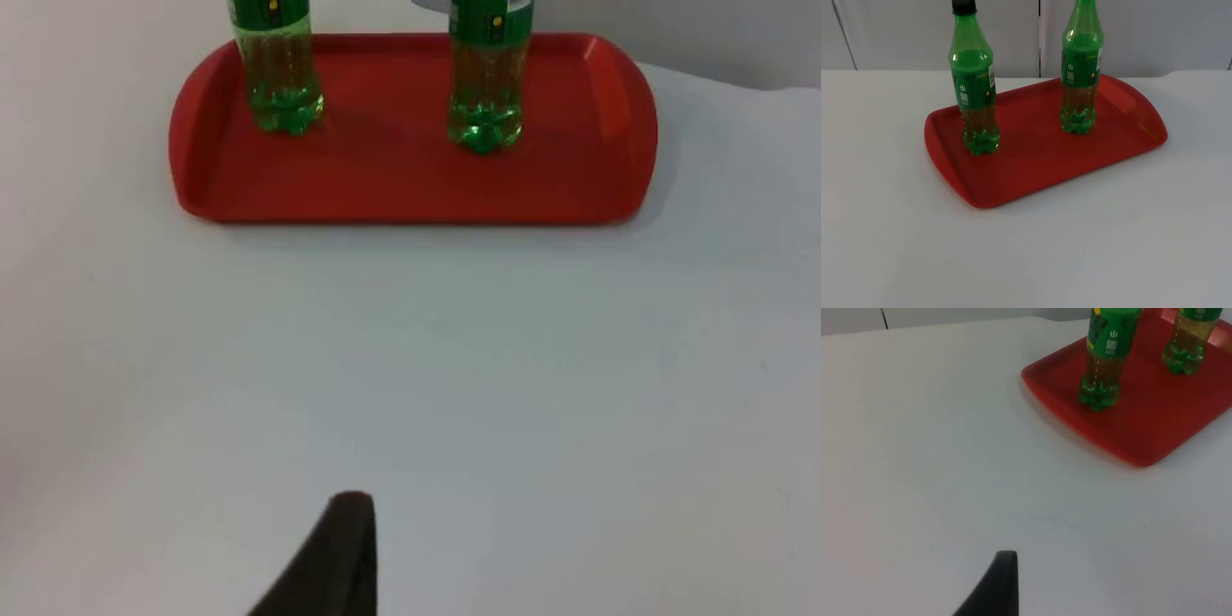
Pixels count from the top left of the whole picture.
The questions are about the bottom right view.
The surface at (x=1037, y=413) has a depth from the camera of 577 millimeters.
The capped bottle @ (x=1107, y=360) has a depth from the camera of 509 millimeters.
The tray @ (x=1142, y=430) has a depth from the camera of 554 millimeters.
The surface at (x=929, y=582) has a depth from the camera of 408 millimeters.
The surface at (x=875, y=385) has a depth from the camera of 607 millimeters.
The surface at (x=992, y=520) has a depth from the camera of 458 millimeters.
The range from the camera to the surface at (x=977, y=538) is 442 millimeters.
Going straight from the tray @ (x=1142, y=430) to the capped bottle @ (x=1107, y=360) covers 114 millimeters.
